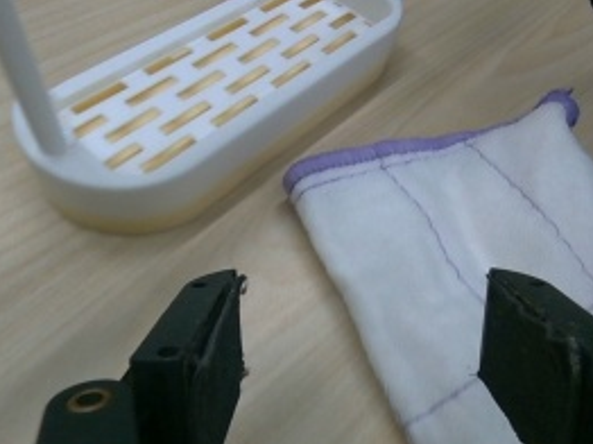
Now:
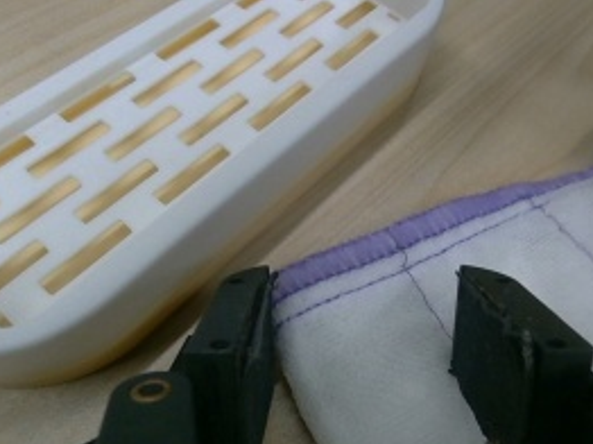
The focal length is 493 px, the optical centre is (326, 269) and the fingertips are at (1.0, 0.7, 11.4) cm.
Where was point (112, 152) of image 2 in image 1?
[180, 95]
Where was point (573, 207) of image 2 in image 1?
[495, 146]
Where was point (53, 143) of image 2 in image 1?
[140, 87]
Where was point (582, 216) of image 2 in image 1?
[500, 152]
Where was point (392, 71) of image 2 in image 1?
[367, 55]
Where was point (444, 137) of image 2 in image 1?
[403, 104]
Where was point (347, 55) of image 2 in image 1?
[336, 46]
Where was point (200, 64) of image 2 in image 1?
[236, 45]
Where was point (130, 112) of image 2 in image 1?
[191, 71]
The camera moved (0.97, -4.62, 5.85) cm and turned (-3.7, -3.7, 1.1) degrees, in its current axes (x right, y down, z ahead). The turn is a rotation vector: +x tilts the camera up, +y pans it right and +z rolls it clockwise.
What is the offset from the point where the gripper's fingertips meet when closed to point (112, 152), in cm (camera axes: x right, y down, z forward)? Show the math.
Match in image 1: (180, 95)
Lens distortion: small
Corrected for the turn = (180, 95) rotated by (3.7, 3.7, -1.1) degrees = (207, 64)
Parallax in x = 207 - 112 = 95 px
Pixels from centre = 207 - 326 = -119 px
Depth = (focal length × move right - pixels from centre × move ahead) / parallax = (493 × 0.97 - (-119) × 5.85) / 95 = (478.21 - (-696.15)) / 95 = 1174.36 / 95 = 12.4 cm
Right of the camera = (x - centre x) × depth / focal length = (112 - 326) × 12.4 / 493 = -5.4 cm
Down from the camera = (y - centre y) × depth / focal length = (152 - 269) × 12.4 / 493 = -2.9 cm
Offset = (right, down, depth) - fingertips = (-5.4, -2.9, 12.4) - (1.0, 0.7, 11.4) = (-6.4, -3.6, 1.0) cm
If I closed now, would that point be between the fingertips? no
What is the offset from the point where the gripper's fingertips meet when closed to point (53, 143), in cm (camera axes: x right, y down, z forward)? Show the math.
Match in image 1: (140, 87)
Lens distortion: small
Corrected for the turn = (140, 87) rotated by (3.7, 3.7, -1.1) degrees = (168, 58)
Parallax in x = 168 - 53 = 115 px
Pixels from centre = 168 - 326 = -158 px
Depth = (focal length × move right - pixels from centre × move ahead) / parallax = (493 × 0.97 - (-158) × 5.85) / 115 = (478.21 - (-924.3)) / 115 = 1402.51 / 115 = 12.2 cm
Right of the camera = (x - centre x) × depth / focal length = (53 - 326) × 12.2 / 493 = -6.8 cm
Down from the camera = (y - centre y) × depth / focal length = (143 - 269) × 12.2 / 493 = -3.1 cm
Offset = (right, down, depth) - fingertips = (-6.8, -3.1, 12.2) - (1.0, 0.7, 11.4) = (-7.8, -3.8, 0.8) cm
If I closed now, would that point be between the fingertips? no
